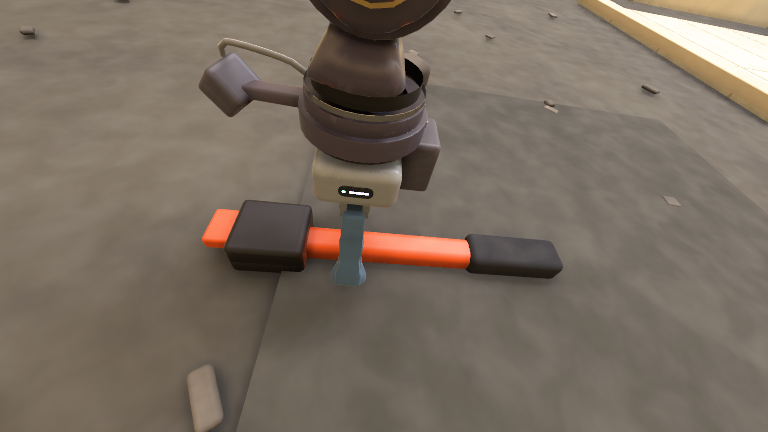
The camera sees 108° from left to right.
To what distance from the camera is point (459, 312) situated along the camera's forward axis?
0.23 m

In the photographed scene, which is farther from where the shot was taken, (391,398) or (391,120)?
(391,398)

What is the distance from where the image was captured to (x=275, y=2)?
0.69 m

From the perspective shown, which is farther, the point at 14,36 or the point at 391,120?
the point at 14,36

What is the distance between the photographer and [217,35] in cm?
52.5

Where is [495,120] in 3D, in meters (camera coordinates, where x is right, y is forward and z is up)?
(0.181, 0.453, 0.155)

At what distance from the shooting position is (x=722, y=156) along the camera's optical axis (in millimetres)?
505

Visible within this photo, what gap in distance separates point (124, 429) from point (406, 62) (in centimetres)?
26.8

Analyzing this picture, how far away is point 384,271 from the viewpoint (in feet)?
0.81

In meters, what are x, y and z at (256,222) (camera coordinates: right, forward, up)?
(-0.105, 0.229, -0.005)

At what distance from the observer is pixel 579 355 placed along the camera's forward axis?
0.22m

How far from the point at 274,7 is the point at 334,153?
750 millimetres

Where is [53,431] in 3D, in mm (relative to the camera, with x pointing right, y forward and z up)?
(-189, 160, -124)

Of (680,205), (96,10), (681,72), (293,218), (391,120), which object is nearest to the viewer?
(391,120)

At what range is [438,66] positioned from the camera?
58.3cm

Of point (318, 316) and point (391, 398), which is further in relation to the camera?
point (318, 316)

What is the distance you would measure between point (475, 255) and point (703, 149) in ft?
1.94

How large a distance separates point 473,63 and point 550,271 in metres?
0.54

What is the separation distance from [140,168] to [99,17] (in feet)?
1.49

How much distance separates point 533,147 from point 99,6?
830 mm

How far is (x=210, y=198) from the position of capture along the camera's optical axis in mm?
281

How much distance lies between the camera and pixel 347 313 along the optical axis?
21.9cm

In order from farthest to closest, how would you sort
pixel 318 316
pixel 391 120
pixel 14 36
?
pixel 14 36
pixel 318 316
pixel 391 120
